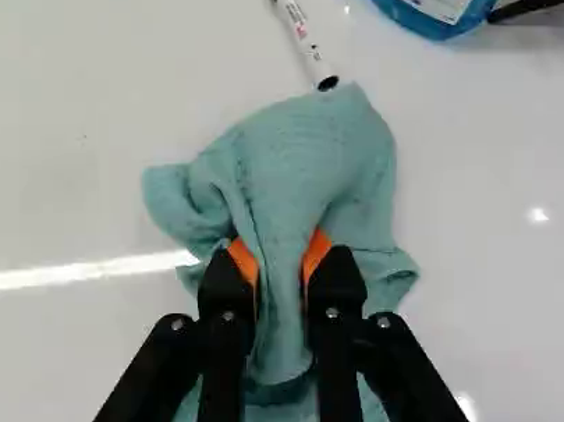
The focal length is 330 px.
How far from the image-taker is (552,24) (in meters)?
0.28

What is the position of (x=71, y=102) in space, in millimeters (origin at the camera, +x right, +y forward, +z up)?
(-156, 238, 81)

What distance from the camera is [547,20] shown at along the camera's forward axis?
0.909ft

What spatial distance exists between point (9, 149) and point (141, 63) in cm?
11.1

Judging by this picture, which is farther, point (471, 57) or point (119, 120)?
point (471, 57)

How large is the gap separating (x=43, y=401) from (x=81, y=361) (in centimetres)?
2.6

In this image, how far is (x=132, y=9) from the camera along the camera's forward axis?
0.27 m

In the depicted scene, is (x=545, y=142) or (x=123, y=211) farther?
(x=545, y=142)

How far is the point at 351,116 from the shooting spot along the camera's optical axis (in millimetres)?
159

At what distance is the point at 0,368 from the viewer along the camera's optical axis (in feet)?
0.62

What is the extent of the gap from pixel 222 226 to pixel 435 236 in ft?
0.47

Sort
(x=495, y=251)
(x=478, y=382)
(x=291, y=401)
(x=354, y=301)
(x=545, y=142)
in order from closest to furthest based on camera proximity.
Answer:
(x=354, y=301) → (x=291, y=401) → (x=478, y=382) → (x=495, y=251) → (x=545, y=142)

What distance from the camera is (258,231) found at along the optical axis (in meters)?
0.13

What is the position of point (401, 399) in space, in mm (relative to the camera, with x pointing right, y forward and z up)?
(38, 111, -59)

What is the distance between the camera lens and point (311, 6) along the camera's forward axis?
0.27 meters

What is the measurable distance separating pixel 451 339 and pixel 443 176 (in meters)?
0.10

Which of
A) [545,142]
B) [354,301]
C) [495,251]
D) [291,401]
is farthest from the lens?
[545,142]

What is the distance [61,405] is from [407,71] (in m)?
0.31

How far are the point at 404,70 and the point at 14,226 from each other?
0.976 ft

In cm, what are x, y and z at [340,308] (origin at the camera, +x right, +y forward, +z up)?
(2.1, 12.5, -3.5)

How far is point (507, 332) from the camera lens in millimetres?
203

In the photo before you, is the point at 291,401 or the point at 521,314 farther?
the point at 521,314

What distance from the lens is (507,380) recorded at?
19.6cm
